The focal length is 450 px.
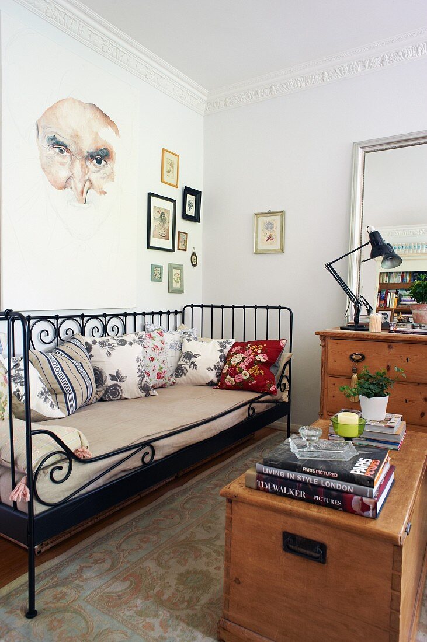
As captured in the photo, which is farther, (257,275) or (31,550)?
(257,275)

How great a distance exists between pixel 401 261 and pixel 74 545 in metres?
2.43

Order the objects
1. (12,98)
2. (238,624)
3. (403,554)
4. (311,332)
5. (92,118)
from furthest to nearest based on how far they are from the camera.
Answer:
(311,332) → (92,118) → (12,98) → (238,624) → (403,554)

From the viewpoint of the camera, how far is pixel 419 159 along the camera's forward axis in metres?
3.08

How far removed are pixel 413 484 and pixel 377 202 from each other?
2340 millimetres

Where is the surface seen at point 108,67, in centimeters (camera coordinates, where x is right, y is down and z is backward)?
(-71, -172, -307)

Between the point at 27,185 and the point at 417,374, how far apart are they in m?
2.46

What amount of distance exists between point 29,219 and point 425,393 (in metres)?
2.47

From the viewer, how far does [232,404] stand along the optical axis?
2738mm

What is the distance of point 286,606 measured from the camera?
4.18ft

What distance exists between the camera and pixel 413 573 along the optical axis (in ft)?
4.54

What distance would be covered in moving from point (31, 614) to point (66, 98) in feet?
8.71

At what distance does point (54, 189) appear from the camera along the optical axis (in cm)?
269

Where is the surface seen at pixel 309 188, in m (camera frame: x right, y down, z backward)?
(0.76, -1.05, -3.56)

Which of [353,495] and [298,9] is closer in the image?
[353,495]

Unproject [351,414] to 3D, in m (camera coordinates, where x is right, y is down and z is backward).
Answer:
(0.52, 0.35, -1.69)

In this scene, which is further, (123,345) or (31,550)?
(123,345)

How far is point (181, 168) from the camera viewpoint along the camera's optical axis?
3.82 meters

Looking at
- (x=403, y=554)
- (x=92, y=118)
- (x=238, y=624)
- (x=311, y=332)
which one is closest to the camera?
(x=403, y=554)

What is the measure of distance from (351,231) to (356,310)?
700 mm

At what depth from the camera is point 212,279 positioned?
13.4 ft

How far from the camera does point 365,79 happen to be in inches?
129

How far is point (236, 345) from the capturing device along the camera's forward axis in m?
3.34
